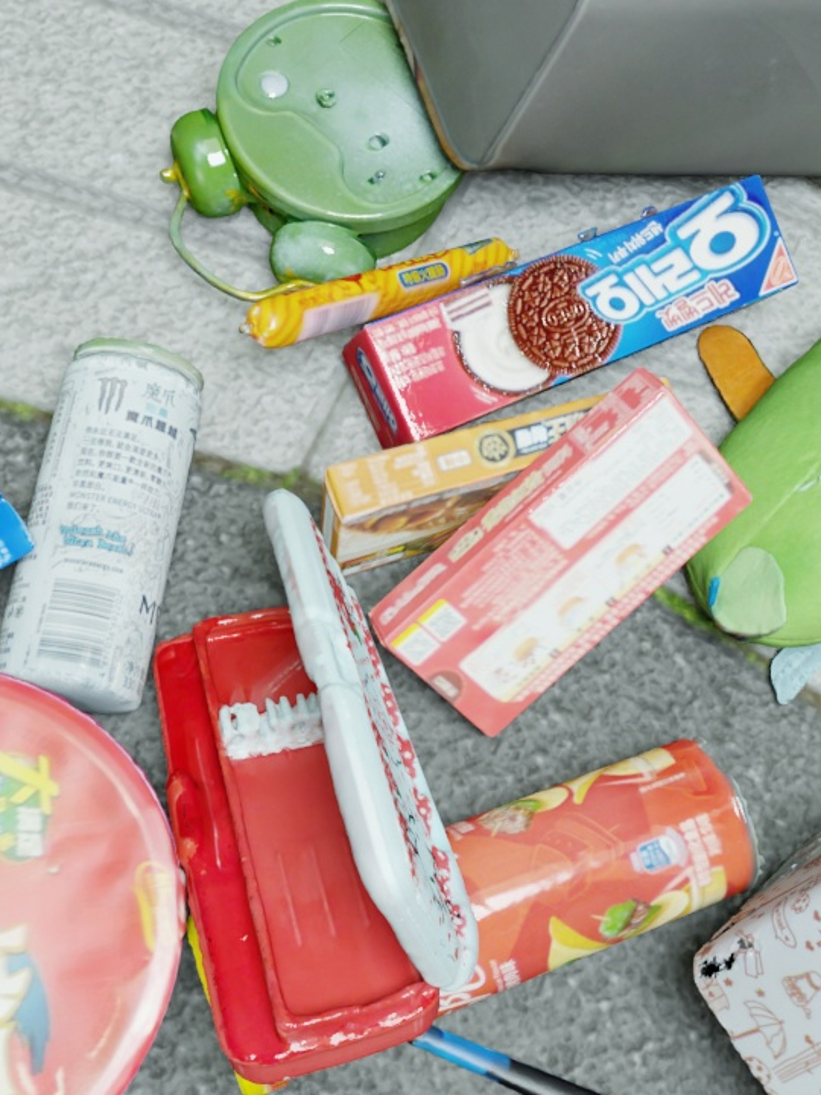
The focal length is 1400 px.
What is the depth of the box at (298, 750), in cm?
49.7
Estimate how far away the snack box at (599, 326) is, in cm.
63.8
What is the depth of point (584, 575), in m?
0.562
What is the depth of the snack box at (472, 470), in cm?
60.1
